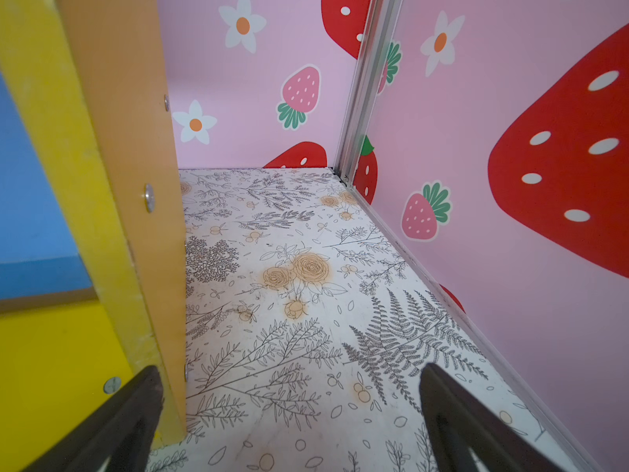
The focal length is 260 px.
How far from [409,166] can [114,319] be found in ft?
1.298

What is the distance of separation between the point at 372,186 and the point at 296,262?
253mm

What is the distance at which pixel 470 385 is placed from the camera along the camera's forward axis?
22.4cm

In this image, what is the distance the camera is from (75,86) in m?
0.051

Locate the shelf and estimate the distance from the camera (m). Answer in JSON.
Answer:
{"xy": [113, 163], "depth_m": 0.066}

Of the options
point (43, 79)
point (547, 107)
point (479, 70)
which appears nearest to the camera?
point (43, 79)

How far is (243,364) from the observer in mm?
199

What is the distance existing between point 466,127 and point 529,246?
0.137 m

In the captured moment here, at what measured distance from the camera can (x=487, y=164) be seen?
297 millimetres

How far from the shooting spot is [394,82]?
1.366 feet

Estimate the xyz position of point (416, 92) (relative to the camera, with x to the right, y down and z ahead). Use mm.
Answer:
(140, -187, 378)

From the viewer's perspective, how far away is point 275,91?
0.422 metres

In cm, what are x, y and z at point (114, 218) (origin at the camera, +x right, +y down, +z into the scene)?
(-5.5, -0.4, 6.8)

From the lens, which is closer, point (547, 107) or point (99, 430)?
point (99, 430)

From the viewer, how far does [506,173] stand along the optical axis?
0.280 metres

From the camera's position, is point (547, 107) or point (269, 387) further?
point (547, 107)

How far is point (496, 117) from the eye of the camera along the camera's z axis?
0.285 m

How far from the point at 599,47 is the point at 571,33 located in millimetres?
25
